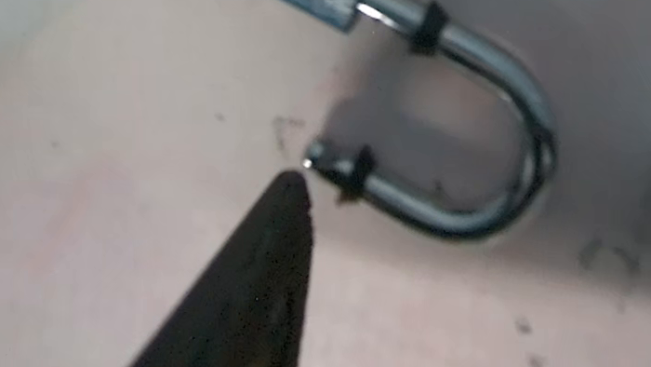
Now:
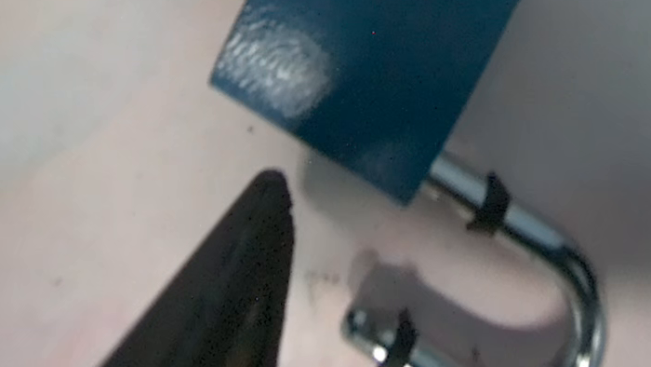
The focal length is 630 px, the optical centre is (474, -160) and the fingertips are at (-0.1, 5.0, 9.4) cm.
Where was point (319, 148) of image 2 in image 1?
out of view
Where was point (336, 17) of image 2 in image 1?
out of view
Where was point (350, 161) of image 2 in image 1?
out of view
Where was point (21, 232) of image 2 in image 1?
[21, 100]
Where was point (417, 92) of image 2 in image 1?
out of view
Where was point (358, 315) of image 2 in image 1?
[316, 148]
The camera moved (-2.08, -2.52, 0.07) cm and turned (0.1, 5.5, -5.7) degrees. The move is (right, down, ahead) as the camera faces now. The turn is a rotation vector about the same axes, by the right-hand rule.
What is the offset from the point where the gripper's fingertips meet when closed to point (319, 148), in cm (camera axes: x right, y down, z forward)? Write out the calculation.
Match in image 1: out of view, so can't triangulate
Depth ≈ 8.8 cm
Right of the camera ≈ -2.2 cm
Down from the camera ≈ 4.0 cm
From the fingertips = (right, down, depth) - fingertips = (-2.2, 4.0, 8.8) - (-0.1, 5.0, 9.4) = (-2.1, -1.0, -0.6) cm
Between the fingers? maybe
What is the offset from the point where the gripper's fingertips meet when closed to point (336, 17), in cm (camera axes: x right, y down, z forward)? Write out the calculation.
Match in image 1: out of view, so can't triangulate
Depth ≈ 8.8 cm
Right of the camera ≈ -2.0 cm
Down from the camera ≈ 2.3 cm
From the fingertips = (right, down, depth) - fingertips = (-2.0, 2.3, 8.8) - (-0.1, 5.0, 9.4) = (-1.9, -2.7, -0.6) cm
Between the fingers? no
